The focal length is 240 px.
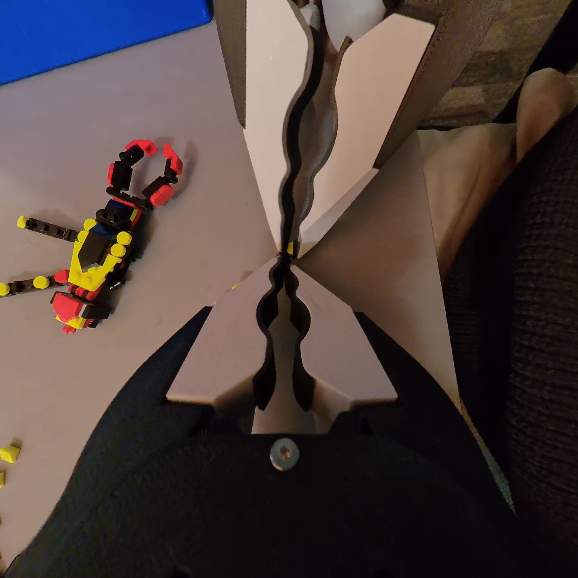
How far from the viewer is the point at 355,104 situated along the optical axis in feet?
0.289

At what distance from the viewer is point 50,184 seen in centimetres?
17.7

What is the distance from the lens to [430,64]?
0.076 metres

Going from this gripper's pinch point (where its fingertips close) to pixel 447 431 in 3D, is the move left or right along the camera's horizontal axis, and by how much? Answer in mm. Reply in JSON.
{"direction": "right", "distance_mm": 38}

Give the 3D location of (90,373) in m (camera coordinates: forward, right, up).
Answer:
(0.156, -0.128, -0.054)

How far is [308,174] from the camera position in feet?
0.534

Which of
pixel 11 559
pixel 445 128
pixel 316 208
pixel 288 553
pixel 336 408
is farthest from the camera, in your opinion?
pixel 445 128

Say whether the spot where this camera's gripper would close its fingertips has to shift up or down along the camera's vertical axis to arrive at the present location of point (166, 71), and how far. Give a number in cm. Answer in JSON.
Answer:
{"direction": "up", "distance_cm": 15.0}

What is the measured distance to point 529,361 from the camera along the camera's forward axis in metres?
0.112

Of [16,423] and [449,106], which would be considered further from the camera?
[449,106]

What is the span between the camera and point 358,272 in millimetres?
152

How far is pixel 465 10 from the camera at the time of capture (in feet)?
0.223

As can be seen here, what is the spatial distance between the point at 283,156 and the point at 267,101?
20 mm

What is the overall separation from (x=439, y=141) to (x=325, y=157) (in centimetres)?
19.0

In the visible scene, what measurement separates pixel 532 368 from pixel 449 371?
3.7 centimetres

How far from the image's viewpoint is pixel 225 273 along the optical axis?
0.521 feet

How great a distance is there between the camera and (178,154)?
173 mm

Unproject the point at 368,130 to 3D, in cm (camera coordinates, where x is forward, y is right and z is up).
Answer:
(9.1, 3.0, 6.0)

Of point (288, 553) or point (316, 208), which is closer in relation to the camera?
point (288, 553)

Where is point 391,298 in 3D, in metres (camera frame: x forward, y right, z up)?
(0.149, 0.063, -0.006)

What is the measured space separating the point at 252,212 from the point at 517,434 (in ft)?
0.606

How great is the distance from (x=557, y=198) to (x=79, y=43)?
0.319 metres

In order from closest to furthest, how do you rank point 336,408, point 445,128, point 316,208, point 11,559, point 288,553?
point 288,553 < point 336,408 < point 316,208 < point 11,559 < point 445,128

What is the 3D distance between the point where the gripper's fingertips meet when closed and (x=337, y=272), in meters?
0.031

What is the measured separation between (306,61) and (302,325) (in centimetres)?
9.9

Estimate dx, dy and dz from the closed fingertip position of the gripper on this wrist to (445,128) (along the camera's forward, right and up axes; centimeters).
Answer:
(74.5, 57.8, 58.0)
